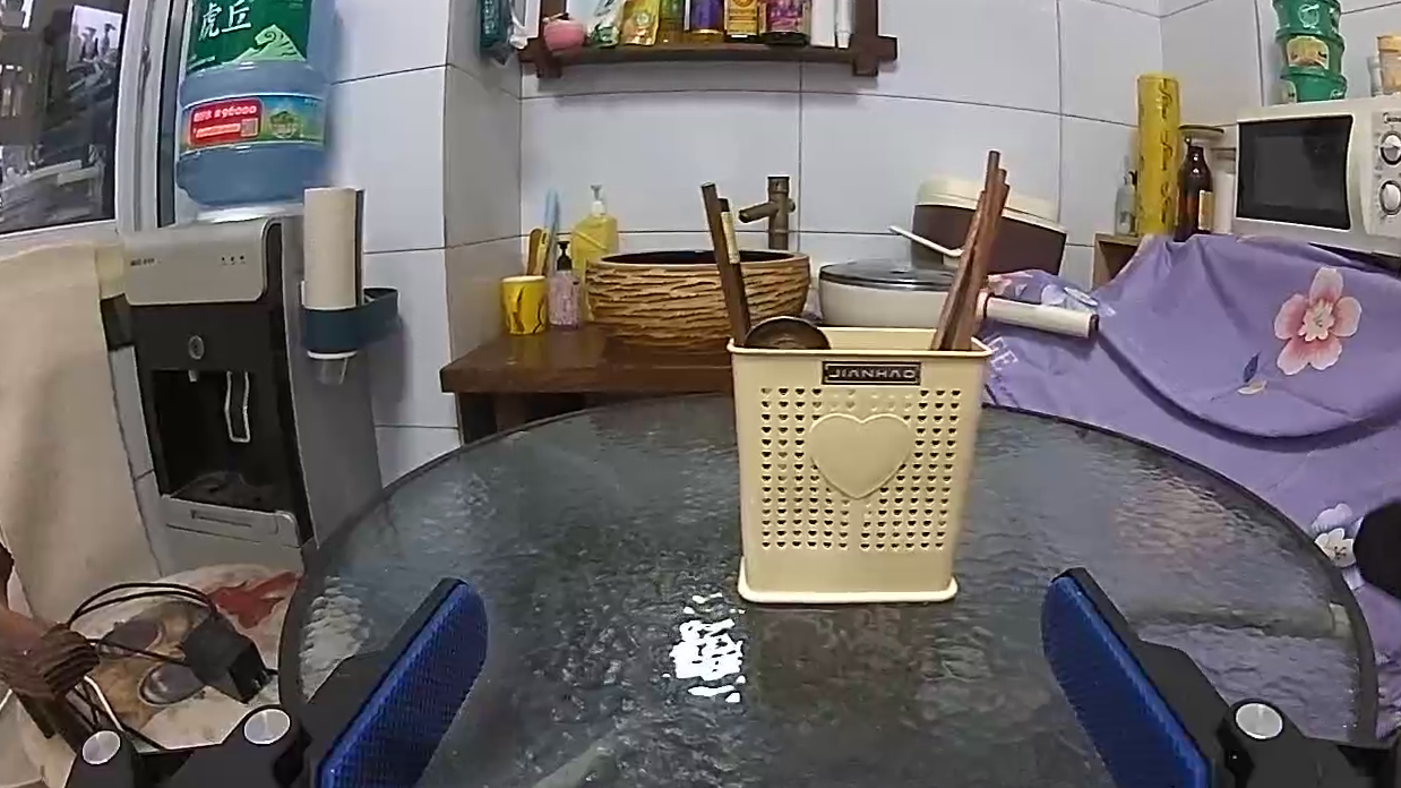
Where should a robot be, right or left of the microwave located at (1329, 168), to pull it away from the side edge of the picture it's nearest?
left
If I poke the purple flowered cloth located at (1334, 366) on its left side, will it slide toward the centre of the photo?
no
